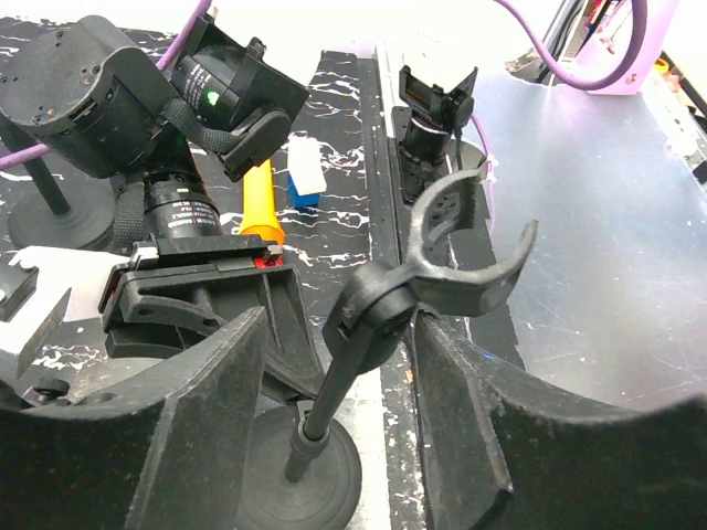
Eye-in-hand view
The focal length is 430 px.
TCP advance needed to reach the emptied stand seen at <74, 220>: 25 centimeters
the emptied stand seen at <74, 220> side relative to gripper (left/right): left
